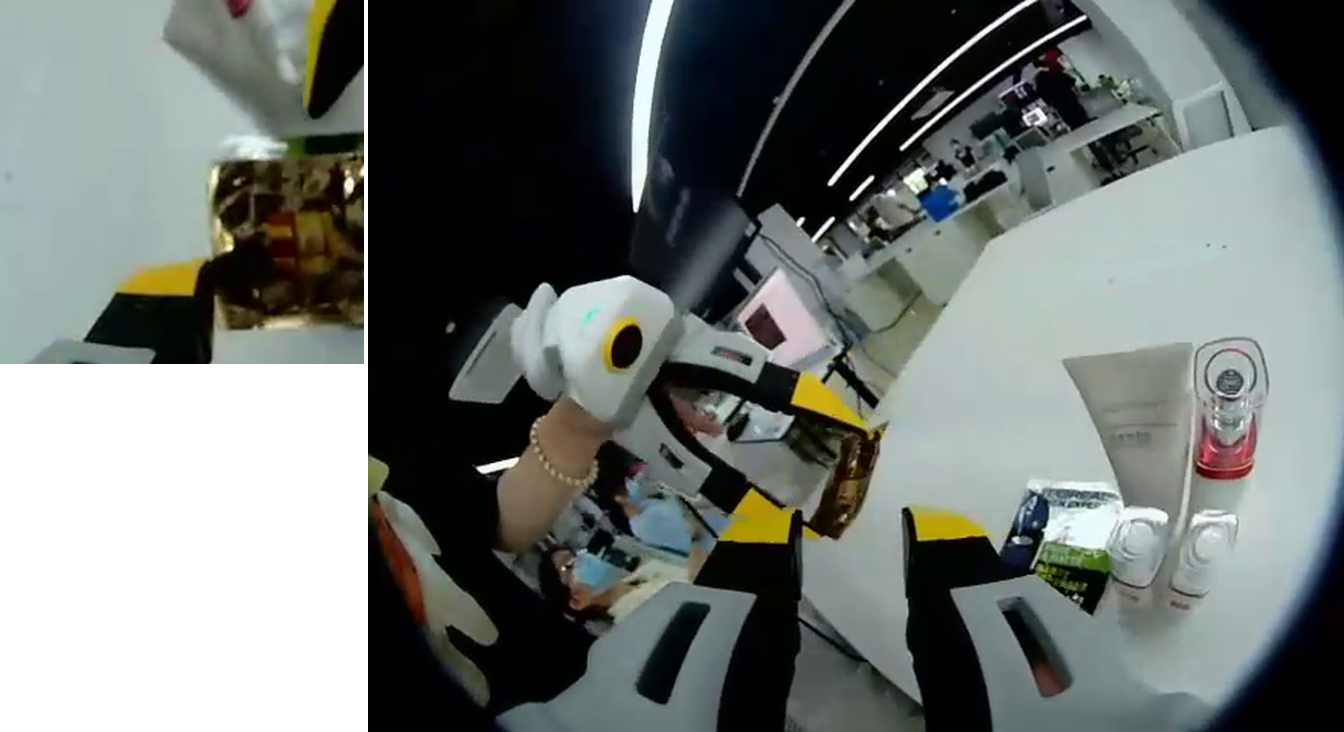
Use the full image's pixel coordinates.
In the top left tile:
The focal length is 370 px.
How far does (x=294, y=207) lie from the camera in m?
0.121

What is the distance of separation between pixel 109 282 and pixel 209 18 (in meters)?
0.303

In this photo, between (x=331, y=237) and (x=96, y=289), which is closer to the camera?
(x=331, y=237)

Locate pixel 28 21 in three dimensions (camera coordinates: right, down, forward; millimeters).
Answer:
(-319, -284, 644)

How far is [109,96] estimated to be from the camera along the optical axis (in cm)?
46.6

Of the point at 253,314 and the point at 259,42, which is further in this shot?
the point at 259,42

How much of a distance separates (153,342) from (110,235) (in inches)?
13.51

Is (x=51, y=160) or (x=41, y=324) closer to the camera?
(x=41, y=324)

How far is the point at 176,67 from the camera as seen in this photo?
0.423 meters

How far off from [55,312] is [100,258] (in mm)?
110

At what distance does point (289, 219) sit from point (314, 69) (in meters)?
0.054

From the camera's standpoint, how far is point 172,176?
1.282ft

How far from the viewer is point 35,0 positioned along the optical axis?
65.8 centimetres

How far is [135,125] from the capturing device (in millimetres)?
432

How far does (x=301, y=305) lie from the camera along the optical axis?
12.0 centimetres

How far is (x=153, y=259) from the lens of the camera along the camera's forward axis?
0.381 m

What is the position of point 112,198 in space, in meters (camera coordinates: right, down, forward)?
(-0.080, 0.021, 0.424)
